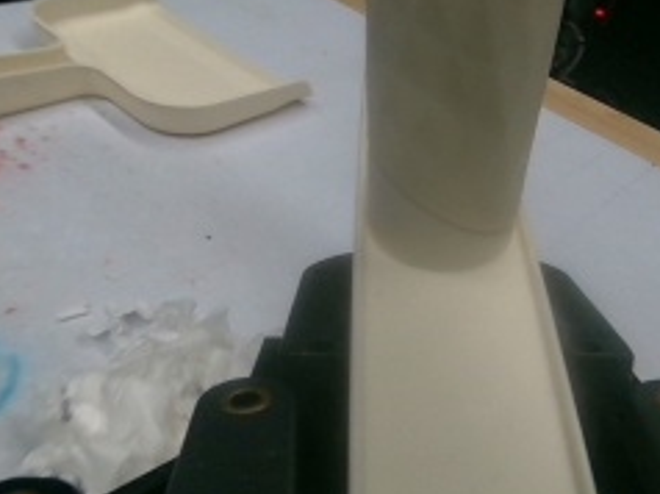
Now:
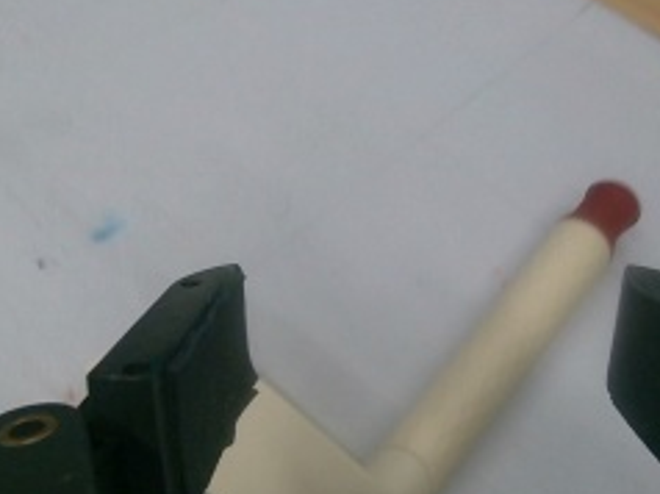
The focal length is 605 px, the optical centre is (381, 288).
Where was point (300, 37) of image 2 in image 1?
[619, 297]
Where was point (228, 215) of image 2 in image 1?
hidden
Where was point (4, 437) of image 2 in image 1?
on the gripper
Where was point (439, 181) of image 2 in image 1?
out of view
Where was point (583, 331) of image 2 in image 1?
out of view
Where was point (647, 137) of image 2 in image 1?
out of view
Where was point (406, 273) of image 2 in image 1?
out of view
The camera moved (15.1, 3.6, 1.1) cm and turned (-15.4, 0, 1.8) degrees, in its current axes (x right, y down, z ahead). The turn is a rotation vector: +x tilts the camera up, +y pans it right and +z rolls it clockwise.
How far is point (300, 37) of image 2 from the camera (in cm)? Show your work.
Match in image 1: (619, 297)
Lens distortion: small
With the camera's turn undone = (619, 297) rotated by (15.4, 0, -1.8) degrees = (625, 123)
Shift in x = 625 - 300 = 325 px
Pixels from centre = 625 - 381 = 244 px
Depth = (focal length · move right - pixels from centre · move ahead) / shift = (605 · 15.1 - 244 · 1.1) / 325 = (9135.5 - 268.4) / 325 = 8867.1 / 325 = 27.3 cm
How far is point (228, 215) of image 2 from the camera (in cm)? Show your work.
Match in image 1: hidden, so can't triangulate
Estimated depth ≈ 21.5 cm
